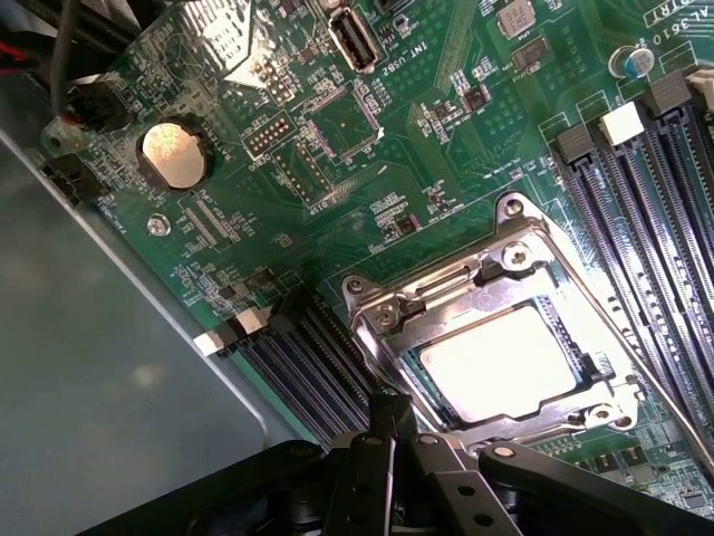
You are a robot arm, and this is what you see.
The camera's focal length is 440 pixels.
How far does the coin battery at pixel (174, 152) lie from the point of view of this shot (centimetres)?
13.2

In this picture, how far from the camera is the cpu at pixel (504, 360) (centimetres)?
14.5

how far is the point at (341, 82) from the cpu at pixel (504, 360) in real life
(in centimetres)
10.0

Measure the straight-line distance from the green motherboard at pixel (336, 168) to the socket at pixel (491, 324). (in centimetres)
6.9

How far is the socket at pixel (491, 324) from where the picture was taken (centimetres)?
14.0

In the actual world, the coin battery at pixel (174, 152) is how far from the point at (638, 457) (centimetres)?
19.9

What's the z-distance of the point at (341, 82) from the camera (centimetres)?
12.0

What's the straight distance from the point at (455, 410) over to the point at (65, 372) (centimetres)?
13.1

